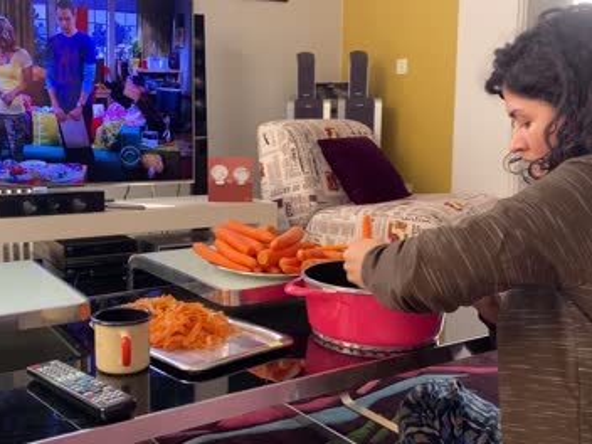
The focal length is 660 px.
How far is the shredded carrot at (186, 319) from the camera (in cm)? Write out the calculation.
Endpoints: (127, 304), (232, 332)
Real size ≈ 15.5 cm
Apparent size = √((232 - 127)² + (332 - 304)²) = 109 px
Distance from the camera = focal length · real size / apparent size = 660 · 15.5 / 109 = 93.9 cm
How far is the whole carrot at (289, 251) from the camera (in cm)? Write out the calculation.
Endpoints: (257, 254), (313, 245)
Real size ≈ 10.2 cm
Apparent size = √((313 - 257)² + (254 - 245)²) = 57 px
Distance from the camera = focal length · real size / apparent size = 660 · 10.2 / 57 = 118.1 cm
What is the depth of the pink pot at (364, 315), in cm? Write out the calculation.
Endpoints: (301, 272), (433, 342)
Real size ≈ 20.2 cm
Apparent size = √((433 - 301)² + (342 - 272)²) = 149 px
Distance from the camera = focal length · real size / apparent size = 660 · 20.2 / 149 = 89.5 cm
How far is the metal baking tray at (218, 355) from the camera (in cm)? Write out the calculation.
Endpoints: (150, 354), (292, 341)
Real size ≈ 19.7 cm
Apparent size = √((292 - 150)² + (354 - 341)²) = 143 px
Distance from the camera = focal length · real size / apparent size = 660 · 19.7 / 143 = 90.9 cm
